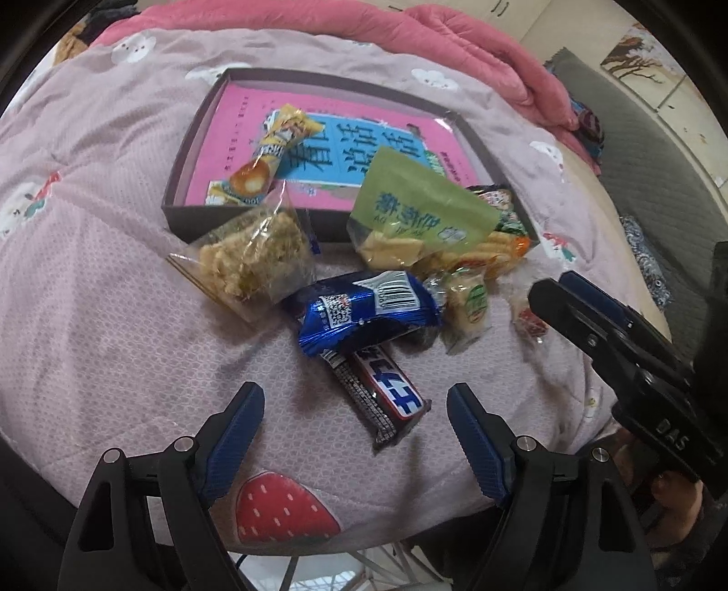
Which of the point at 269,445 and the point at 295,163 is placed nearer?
the point at 269,445

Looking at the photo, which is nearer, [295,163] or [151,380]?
[151,380]

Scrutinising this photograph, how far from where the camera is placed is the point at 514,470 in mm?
62

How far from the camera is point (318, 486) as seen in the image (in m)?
0.12

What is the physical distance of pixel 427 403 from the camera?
0.15 m

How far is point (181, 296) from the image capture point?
0.13 meters

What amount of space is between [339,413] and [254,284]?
0.254 feet

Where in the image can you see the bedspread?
(114,318)

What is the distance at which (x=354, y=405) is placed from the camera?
14.3 cm

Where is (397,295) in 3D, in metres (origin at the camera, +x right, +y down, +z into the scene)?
(0.017, -0.007, 0.120)

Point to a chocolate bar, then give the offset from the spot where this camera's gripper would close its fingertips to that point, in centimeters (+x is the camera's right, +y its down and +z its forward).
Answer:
(380, 393), offset (1.1, 0.5, 0.1)

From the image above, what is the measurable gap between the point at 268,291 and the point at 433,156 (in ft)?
0.82

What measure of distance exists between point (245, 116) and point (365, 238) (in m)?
0.19

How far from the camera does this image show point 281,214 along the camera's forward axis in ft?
0.42

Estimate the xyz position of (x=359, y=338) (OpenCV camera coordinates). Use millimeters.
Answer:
(1, 11, 114)

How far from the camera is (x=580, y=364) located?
22.4 centimetres

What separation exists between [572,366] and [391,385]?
0.671 feet

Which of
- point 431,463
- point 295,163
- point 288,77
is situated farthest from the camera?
point 288,77

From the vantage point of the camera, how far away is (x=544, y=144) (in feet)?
1.28
